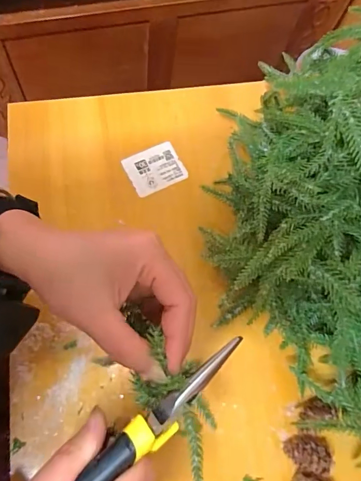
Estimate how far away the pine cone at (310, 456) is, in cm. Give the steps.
Endpoints: (284, 453), (331, 453)
Real size ~ 3.7 cm
Apparent size = 331 - 284 = 47 px
Focal length ~ 400 px
Distance from the camera = focal length * real size / apparent size = 400 * 3.7 / 47 = 31.5 cm
